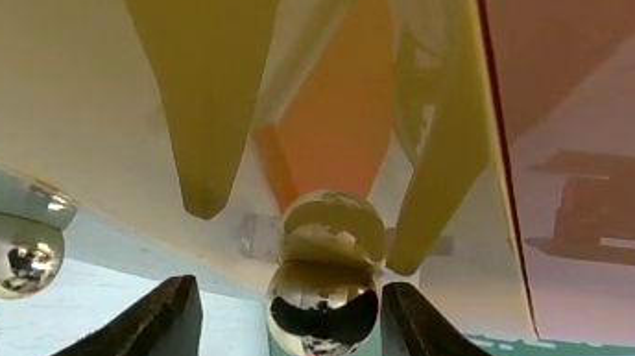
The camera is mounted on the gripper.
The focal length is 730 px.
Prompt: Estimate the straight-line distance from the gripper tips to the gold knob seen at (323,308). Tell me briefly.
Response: About 0.6 in from the gold knob seen at (323,308).

